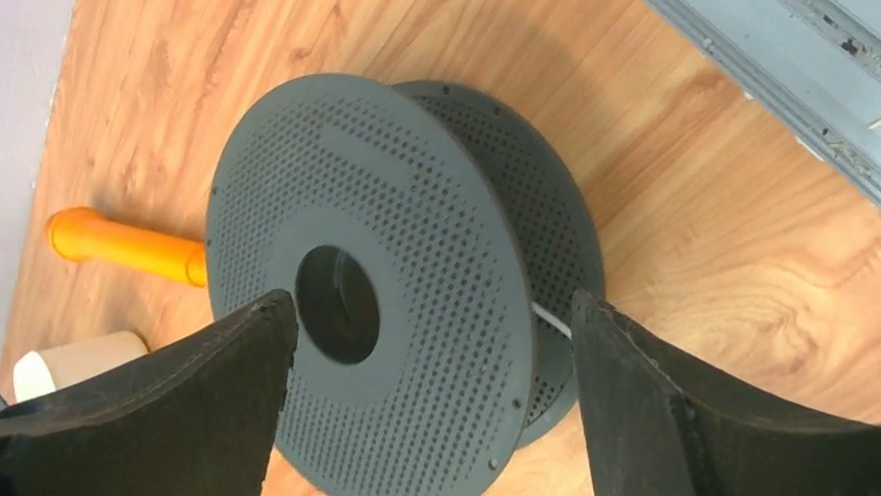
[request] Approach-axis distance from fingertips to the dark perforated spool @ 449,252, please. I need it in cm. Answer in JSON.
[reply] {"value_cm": 4.6}
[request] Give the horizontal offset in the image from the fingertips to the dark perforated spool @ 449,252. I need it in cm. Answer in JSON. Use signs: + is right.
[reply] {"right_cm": 0.6}
